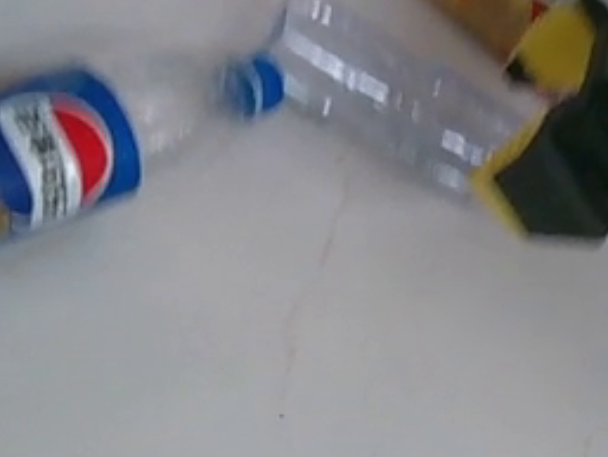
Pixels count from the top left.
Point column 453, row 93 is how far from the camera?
Maybe 19.6 inches.
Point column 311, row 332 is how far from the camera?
Maybe 17.1 inches.
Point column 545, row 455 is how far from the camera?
Maybe 18.1 inches.
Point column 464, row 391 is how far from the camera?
Maybe 18.0 inches.
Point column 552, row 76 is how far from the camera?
Maybe 19.3 inches.
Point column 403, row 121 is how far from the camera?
Maybe 19.6 inches.
